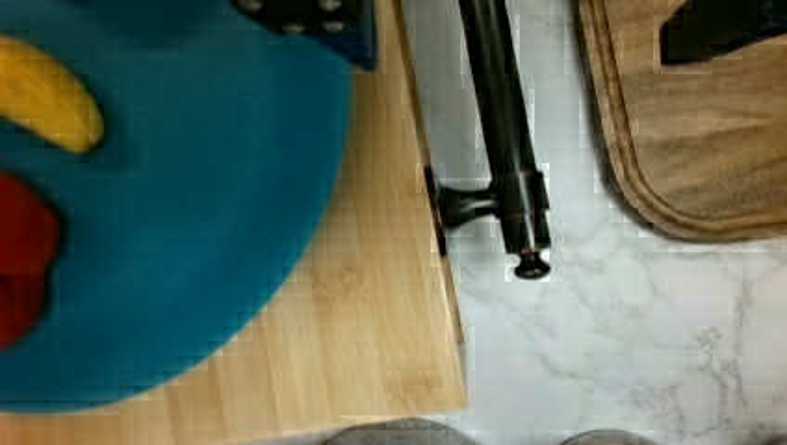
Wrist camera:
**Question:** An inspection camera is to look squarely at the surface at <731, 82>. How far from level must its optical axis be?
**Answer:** 90 deg

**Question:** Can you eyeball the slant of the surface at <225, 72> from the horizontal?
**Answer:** 9 deg

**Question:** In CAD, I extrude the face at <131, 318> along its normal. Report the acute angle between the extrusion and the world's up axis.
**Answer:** 21 deg

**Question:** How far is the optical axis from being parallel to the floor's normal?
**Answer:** 7 deg

